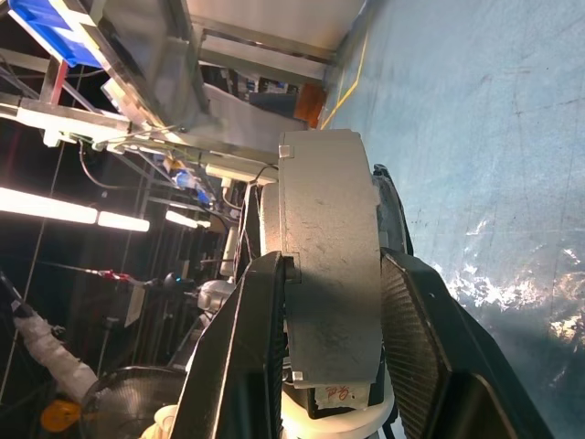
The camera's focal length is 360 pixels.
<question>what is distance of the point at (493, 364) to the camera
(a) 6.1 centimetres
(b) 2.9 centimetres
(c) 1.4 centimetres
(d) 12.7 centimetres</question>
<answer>a</answer>
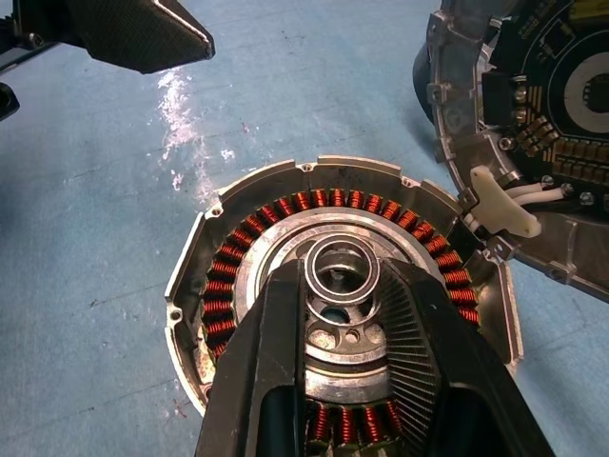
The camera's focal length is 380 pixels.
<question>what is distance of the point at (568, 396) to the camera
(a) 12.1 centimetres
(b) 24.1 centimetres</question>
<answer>a</answer>
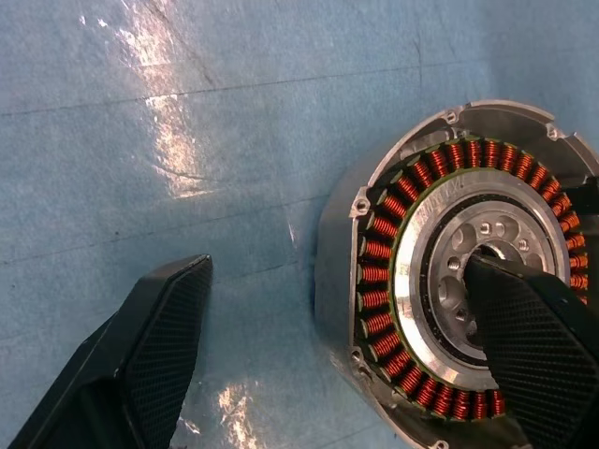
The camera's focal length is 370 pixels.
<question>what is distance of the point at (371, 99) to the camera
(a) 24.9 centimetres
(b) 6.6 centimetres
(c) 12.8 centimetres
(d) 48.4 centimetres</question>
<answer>c</answer>
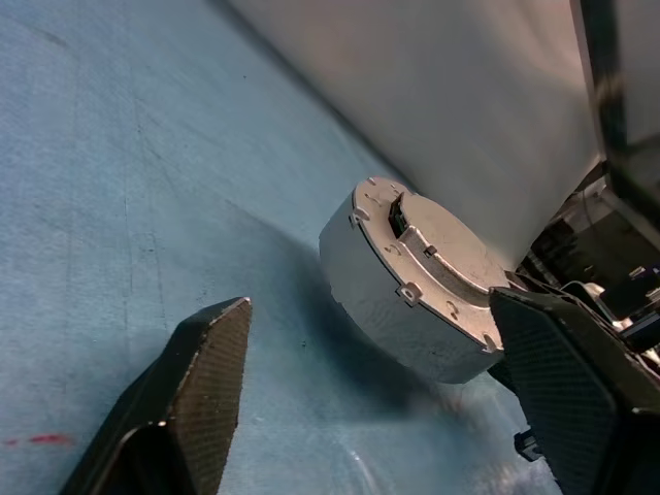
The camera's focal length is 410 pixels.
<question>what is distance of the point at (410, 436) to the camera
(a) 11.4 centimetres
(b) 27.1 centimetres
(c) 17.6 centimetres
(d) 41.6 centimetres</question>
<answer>c</answer>
